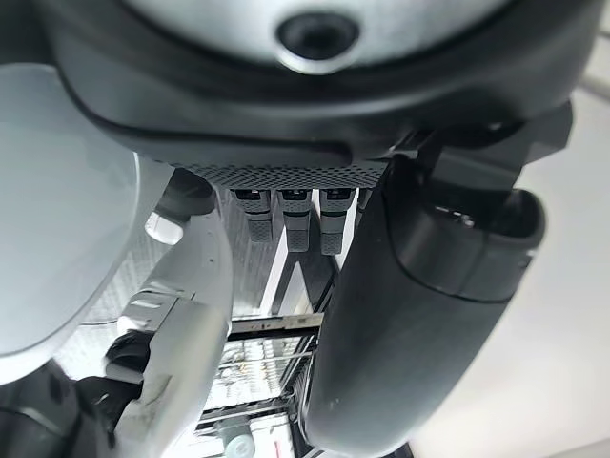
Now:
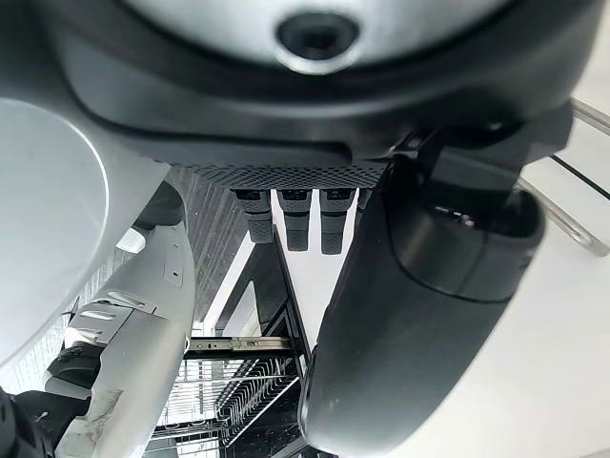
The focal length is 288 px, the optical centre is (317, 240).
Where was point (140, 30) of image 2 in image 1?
on the gripper
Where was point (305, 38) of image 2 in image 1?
on the gripper
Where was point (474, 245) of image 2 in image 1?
on the gripper
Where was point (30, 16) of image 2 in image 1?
on the gripper
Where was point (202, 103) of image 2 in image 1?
on the gripper
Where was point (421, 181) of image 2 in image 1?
on the gripper
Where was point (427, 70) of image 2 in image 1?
on the gripper
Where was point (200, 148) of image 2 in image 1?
on the gripper
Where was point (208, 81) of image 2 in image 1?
on the gripper
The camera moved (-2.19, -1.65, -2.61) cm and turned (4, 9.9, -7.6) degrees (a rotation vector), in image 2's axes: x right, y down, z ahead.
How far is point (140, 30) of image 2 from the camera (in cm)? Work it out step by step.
In image 1: it moves with the camera, so can't triangulate
Depth by eye ≈ 4.0 cm
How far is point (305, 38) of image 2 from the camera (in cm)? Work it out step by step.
In image 1: it moves with the camera, so can't triangulate
Depth by eye ≈ 4.1 cm
